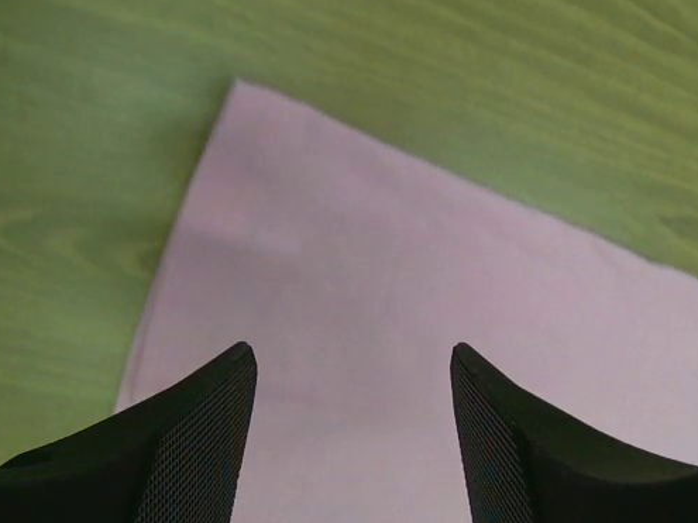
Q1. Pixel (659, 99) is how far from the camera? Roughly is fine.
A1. Approximately 24 centimeters

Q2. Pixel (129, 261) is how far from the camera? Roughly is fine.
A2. Approximately 21 centimeters

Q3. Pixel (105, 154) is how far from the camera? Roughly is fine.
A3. Approximately 20 centimeters

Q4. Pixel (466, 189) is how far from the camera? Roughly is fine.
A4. Approximately 23 centimeters

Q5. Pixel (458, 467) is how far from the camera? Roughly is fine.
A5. Approximately 25 centimeters

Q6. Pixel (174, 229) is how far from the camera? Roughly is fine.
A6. Approximately 21 centimeters

